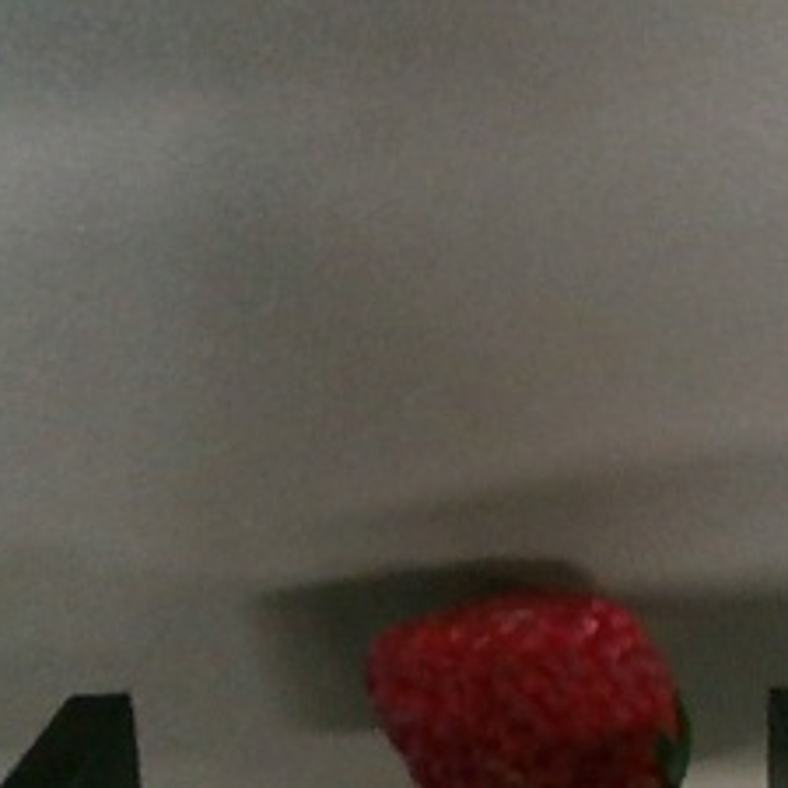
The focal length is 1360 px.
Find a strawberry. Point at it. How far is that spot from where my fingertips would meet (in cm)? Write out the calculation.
Where the fingertips would meet: pixel (459, 772), depth ≈ 16.4 cm
Strawberry: pixel (523, 733), depth ≈ 14.7 cm
Ahead = object depth - fingertip depth = 14.7 - 16.4 = -1.7 cm
Right of the fingertips ≈ 0.8 cm
Down from the fingertips ≈ -1.0 cm
Straight-line distance = √(ahead² + right² + down²) = √((-1.7)² + 0.8² + (-1.0)²) = 2.1 cm
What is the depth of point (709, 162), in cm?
13.8
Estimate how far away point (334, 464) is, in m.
0.151
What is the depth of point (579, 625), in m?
0.149
